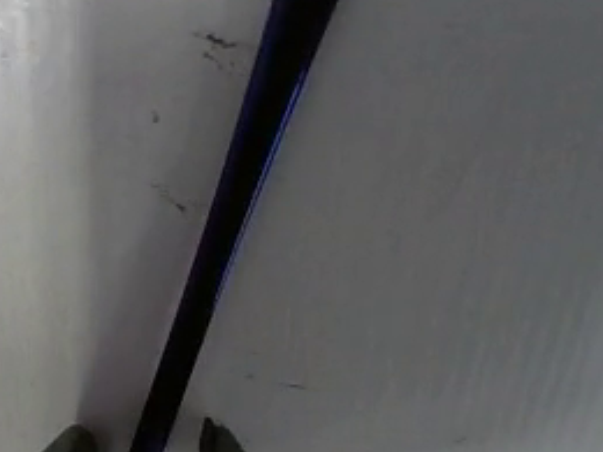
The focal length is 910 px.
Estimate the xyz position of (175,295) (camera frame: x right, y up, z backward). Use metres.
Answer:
(-0.018, -0.010, -0.129)

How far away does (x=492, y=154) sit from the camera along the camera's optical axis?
12.3 cm

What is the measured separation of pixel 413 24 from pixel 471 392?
0.059 meters

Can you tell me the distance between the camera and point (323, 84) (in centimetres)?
11.6

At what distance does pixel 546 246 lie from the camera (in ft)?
0.429

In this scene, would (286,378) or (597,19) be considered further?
(286,378)

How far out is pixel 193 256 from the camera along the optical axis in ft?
0.415

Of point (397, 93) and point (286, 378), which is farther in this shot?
point (286, 378)

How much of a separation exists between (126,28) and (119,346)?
0.047m

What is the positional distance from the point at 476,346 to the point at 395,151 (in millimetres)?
35

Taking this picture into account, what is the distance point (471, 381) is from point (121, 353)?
0.054 meters

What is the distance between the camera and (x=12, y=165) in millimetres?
118

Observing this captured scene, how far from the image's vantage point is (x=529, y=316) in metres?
0.136

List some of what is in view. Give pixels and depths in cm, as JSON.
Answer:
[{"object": "purple fork", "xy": [258, 84], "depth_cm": 11.5}]

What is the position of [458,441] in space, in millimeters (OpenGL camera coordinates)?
(25, -35, -148)

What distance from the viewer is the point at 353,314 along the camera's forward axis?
134mm

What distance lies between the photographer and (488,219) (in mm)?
128
